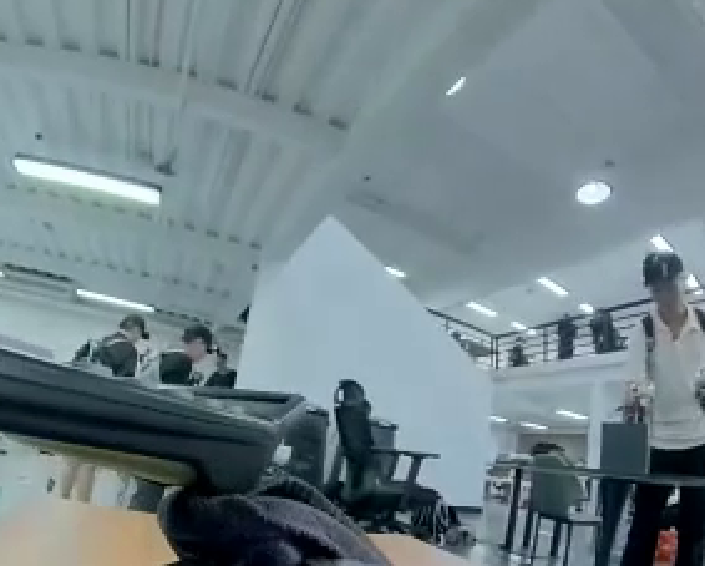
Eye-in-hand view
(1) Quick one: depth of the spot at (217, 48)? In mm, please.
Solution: 1911 millimetres
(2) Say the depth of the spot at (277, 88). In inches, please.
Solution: 85.8 inches
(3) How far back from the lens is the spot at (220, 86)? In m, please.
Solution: 2.119 metres
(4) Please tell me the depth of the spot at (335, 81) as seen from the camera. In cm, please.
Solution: 212.7 centimetres
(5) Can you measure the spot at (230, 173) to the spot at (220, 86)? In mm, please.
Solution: 857 millimetres
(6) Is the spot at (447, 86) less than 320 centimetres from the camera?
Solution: yes
